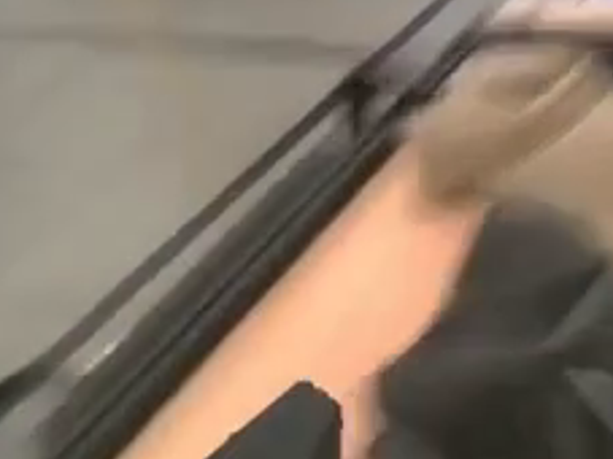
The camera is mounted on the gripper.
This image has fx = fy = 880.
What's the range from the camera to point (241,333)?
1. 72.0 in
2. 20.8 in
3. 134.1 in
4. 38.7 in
2
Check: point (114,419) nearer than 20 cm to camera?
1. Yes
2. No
2
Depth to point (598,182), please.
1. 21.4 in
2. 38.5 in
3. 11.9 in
1
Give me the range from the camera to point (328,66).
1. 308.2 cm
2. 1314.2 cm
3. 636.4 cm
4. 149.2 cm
1
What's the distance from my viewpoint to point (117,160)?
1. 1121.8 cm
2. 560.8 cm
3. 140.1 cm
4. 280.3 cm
4
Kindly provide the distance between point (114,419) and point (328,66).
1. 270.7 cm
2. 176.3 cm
1
